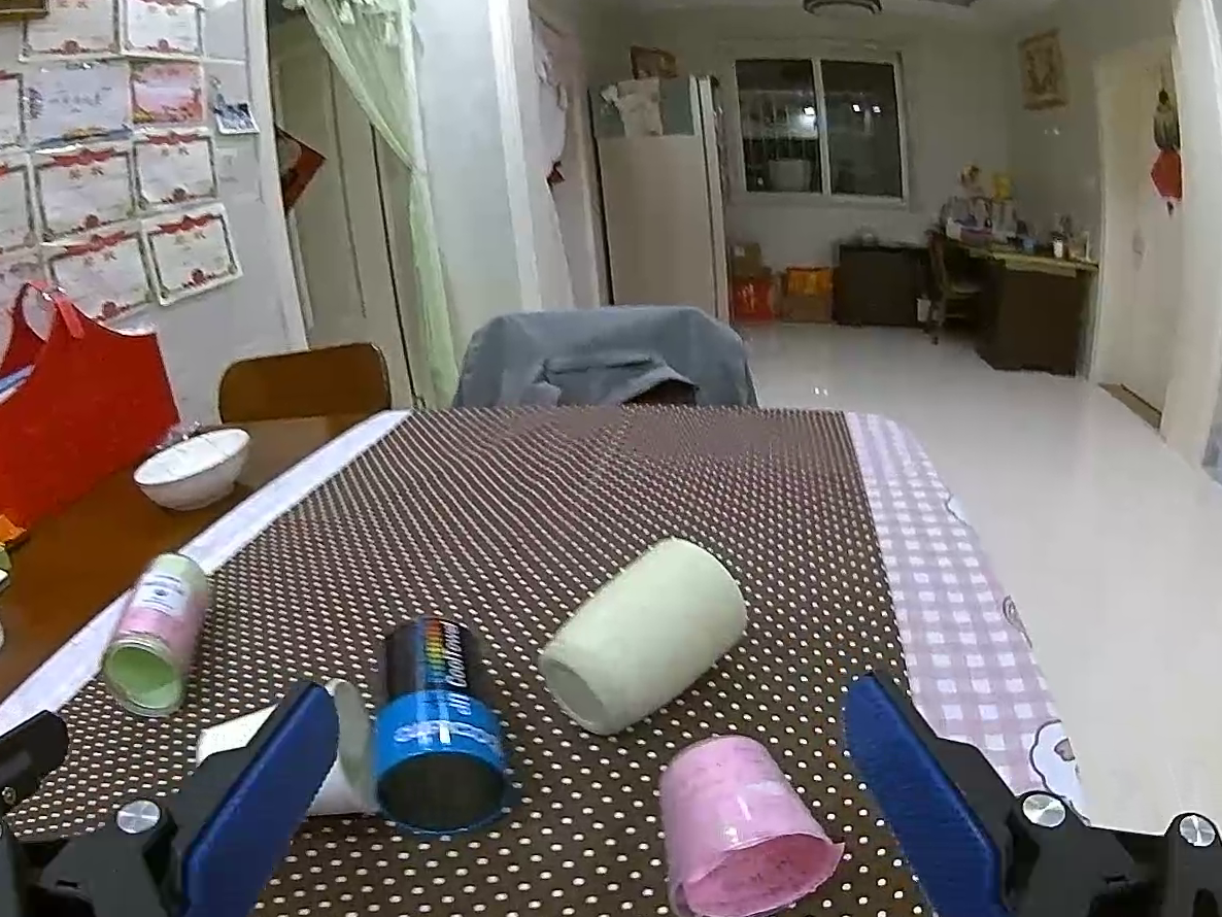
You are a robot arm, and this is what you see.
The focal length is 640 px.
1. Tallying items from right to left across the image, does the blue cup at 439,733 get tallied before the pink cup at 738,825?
no
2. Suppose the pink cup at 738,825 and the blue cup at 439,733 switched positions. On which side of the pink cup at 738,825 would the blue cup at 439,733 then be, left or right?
right
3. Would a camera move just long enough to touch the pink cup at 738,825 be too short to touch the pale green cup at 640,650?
yes
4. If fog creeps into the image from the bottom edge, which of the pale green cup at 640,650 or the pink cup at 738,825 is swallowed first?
the pink cup
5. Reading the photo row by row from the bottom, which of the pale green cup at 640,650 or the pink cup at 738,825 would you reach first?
the pink cup
